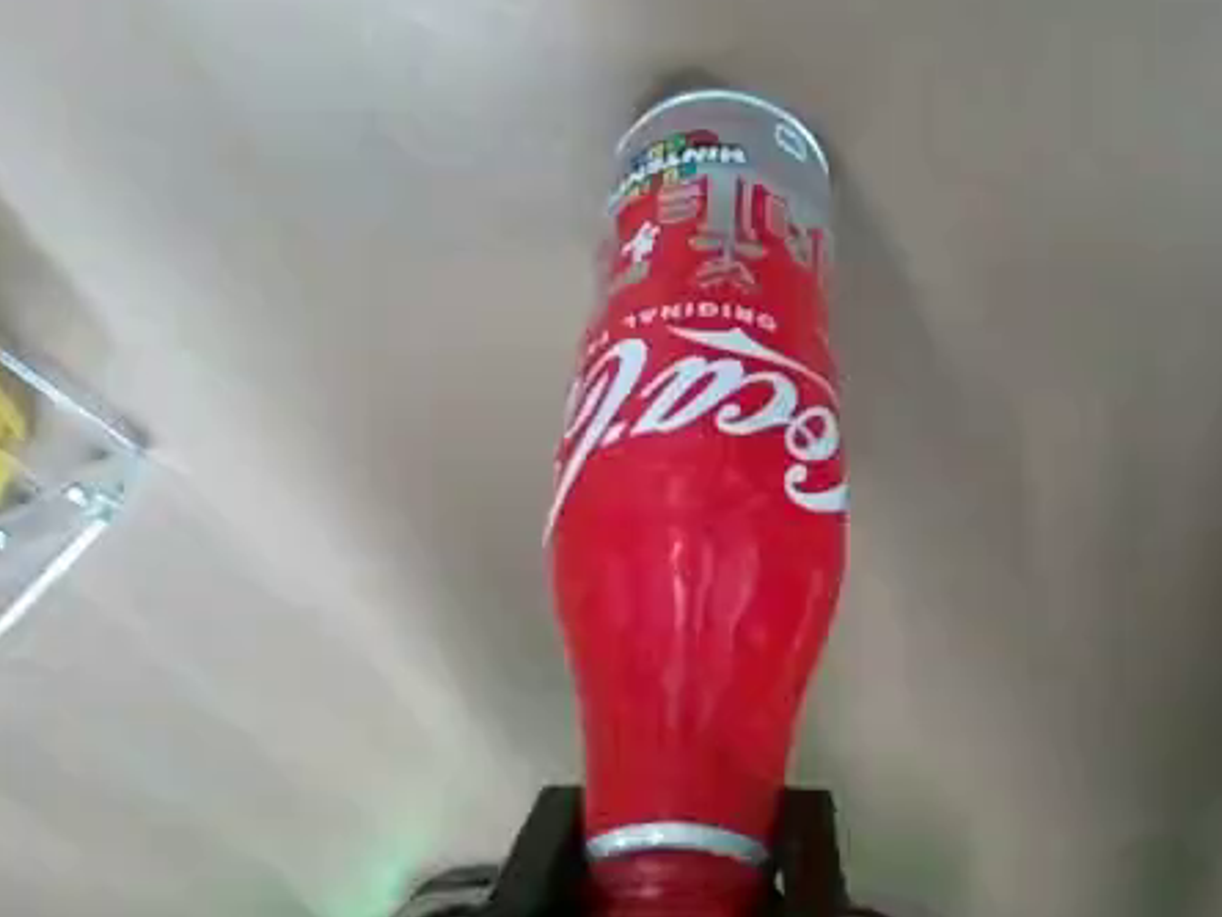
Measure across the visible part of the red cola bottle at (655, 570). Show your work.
Actual size: about 4.6 cm
Opposite edges: (551, 570), (843, 570)
Apparent size = 843 - 551 = 292 px
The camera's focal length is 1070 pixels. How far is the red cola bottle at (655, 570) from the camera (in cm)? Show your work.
Distance = focal length * actual size / apparent size = 1070 * 4.6 / 292 = 16.9 cm
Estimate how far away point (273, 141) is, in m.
0.258
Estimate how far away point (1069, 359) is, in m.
0.302
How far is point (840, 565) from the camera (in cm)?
17.5
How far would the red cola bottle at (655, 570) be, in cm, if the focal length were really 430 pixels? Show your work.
Distance = focal length * actual size / apparent size = 430 * 4.6 / 292 = 6.8 cm
